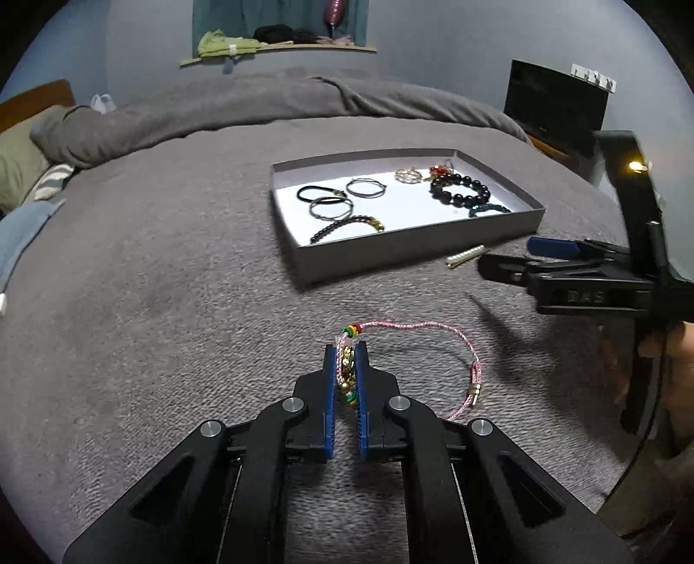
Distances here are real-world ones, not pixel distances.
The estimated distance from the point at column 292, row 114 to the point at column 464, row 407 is 29.9 in.
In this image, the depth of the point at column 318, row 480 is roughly 4.0 in.
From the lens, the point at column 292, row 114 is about 24.3 in away.
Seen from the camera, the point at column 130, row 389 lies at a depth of 4.8 in.
